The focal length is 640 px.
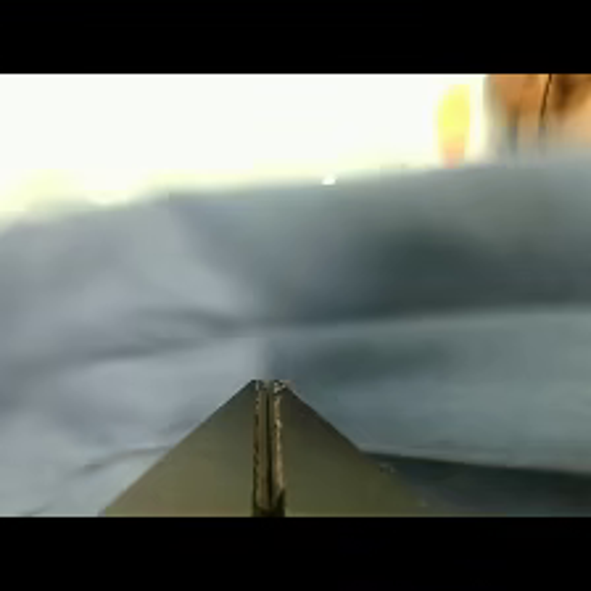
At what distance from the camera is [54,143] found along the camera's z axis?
0.726 feet

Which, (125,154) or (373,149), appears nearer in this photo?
(125,154)

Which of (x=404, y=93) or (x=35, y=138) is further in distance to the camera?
(x=404, y=93)

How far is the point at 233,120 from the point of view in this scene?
0.892 ft

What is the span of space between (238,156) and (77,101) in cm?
7.6

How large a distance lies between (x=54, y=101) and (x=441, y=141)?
0.785ft

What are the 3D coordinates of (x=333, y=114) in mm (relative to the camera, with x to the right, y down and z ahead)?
(29, -95, 314)

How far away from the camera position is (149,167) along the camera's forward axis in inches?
9.76

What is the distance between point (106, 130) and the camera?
23.4 cm

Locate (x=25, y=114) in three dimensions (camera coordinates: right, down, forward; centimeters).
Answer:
(-8.4, -6.4, 21.3)

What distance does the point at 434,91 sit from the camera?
1.204 feet

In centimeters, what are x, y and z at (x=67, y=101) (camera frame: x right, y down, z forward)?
(-7.3, -7.2, 22.2)

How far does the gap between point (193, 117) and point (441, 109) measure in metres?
0.180

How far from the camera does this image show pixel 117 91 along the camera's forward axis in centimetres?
23.4

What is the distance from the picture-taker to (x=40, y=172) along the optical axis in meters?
0.220

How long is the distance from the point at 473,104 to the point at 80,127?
26.3 cm

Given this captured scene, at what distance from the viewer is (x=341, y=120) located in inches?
12.49

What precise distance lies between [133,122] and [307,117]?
9.4cm

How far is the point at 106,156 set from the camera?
0.235 meters

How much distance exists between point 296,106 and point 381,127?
0.064m
